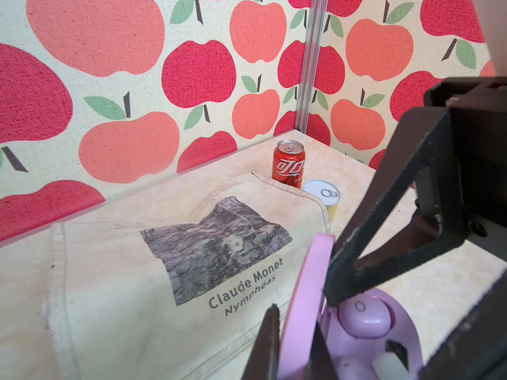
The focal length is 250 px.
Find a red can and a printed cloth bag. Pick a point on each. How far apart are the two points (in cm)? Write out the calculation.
Red can: pixel (288, 164), depth ≈ 48.6 cm
Printed cloth bag: pixel (163, 291), depth ≈ 26.6 cm
Difference in the image plane ≈ 18.9 cm
Depth difference = 48.6 - 26.6 = 22.0 cm
Distance = √(difference in the image plane² + depth difference²) = √(18.9² + 22.0²) = 29.0 cm
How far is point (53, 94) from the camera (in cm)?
39.2
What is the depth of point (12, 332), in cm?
29.4
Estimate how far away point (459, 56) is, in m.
0.561
